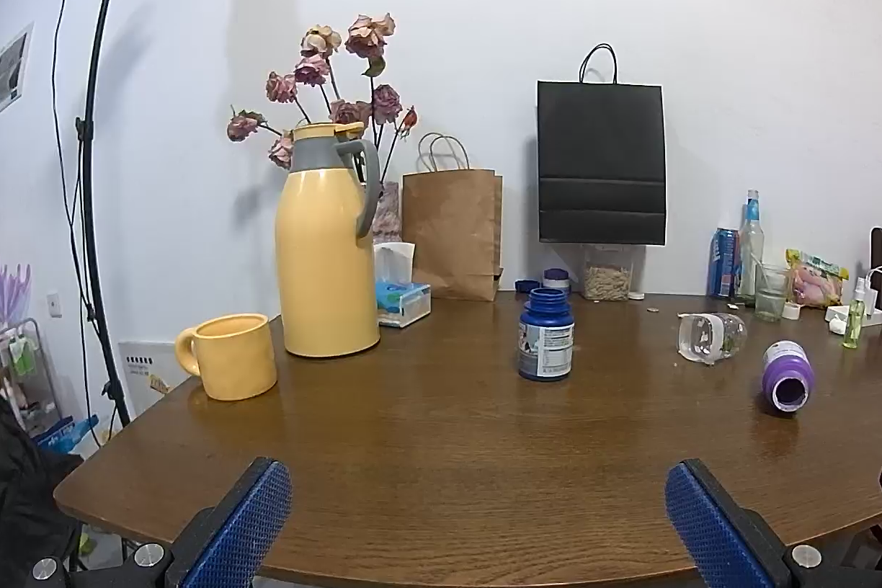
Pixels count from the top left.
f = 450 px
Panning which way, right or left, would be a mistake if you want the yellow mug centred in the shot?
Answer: right
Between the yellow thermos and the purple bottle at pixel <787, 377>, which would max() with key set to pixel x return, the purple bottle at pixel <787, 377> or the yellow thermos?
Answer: the purple bottle
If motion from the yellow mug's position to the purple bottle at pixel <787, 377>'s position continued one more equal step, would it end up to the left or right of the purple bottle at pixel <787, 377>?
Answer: right
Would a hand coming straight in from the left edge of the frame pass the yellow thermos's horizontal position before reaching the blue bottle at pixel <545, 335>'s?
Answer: yes
